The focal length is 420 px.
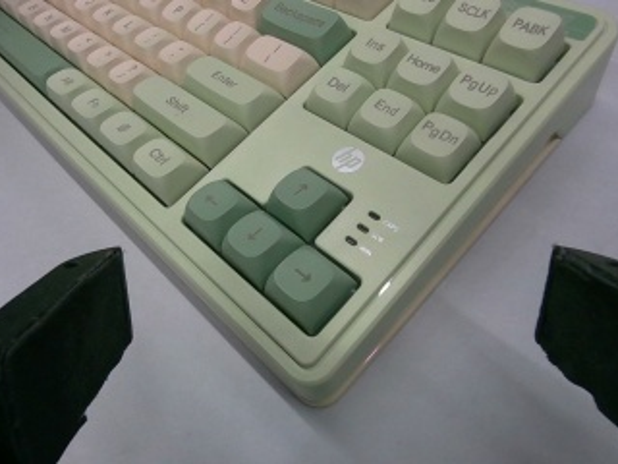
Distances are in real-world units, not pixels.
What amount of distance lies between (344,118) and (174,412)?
10.3 centimetres

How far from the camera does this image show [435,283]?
0.420 feet

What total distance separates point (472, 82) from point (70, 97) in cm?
15.0

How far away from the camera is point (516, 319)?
0.403ft

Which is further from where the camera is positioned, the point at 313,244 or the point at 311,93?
the point at 311,93

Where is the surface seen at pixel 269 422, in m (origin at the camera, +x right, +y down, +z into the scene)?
(-0.011, 0.053, 0.116)

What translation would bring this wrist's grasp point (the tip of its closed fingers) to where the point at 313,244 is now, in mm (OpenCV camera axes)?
(-3, -3, 5)

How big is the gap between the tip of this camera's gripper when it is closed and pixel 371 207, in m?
0.02

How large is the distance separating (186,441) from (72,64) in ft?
0.55

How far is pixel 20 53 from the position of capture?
0.620ft

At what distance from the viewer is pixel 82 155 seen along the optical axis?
0.502 feet

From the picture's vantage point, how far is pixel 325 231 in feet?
0.39

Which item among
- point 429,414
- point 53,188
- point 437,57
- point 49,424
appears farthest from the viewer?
point 53,188

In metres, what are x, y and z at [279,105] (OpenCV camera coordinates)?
(-0.011, -0.044, 0.146)

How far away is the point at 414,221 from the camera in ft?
0.38

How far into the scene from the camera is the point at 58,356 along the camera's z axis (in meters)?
0.07

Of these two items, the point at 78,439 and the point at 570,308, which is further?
the point at 78,439

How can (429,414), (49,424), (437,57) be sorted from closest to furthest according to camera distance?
(49,424) < (429,414) < (437,57)

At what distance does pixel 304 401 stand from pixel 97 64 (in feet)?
0.51

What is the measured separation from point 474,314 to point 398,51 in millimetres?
87

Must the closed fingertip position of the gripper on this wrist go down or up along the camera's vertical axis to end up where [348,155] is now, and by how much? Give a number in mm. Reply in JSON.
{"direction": "up", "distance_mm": 30}

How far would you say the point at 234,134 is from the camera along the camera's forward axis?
0.14m

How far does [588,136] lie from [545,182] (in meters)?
0.03

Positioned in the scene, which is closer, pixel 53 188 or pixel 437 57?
pixel 437 57

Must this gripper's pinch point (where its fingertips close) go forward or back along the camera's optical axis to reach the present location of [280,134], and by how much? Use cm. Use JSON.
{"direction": "forward", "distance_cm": 2.8}

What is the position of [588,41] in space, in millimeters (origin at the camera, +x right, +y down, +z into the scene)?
(88, -60, 135)

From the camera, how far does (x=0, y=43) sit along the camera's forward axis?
0.20 metres
